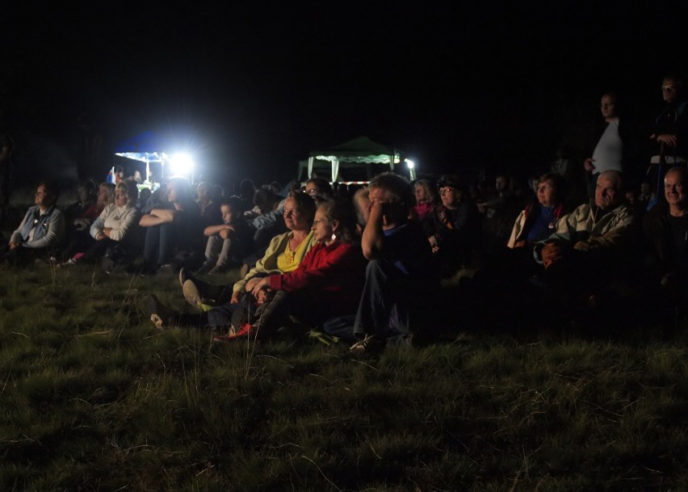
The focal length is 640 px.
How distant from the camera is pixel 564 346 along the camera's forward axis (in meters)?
4.33

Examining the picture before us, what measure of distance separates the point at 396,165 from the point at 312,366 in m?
21.2

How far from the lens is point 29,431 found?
304 centimetres

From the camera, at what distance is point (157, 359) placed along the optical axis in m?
4.24

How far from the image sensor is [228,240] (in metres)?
8.37

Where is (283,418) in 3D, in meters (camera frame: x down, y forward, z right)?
(0.84, 3.14, -0.30)

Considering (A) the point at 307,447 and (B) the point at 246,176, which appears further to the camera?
(B) the point at 246,176

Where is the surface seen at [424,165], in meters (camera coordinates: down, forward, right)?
(-5.82, 46.22, 5.79)

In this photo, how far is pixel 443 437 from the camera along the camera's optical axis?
9.70 feet

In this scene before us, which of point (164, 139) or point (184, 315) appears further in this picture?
point (164, 139)

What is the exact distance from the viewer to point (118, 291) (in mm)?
6906

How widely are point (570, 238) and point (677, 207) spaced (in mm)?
802

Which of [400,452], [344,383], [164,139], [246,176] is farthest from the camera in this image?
[246,176]

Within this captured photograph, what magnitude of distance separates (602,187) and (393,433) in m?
3.25

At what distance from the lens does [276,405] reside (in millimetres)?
3373

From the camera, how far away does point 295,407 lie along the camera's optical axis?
11.0ft

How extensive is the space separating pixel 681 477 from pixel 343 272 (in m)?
2.74

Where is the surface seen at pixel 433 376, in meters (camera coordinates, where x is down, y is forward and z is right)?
(0.77, 3.79, 0.53)

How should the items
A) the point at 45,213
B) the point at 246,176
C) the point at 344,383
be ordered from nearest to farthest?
the point at 344,383 < the point at 45,213 < the point at 246,176

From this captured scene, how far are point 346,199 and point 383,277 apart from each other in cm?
160

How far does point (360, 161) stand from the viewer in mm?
23859

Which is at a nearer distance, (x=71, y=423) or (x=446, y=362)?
(x=71, y=423)

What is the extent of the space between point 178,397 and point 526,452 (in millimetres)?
1776
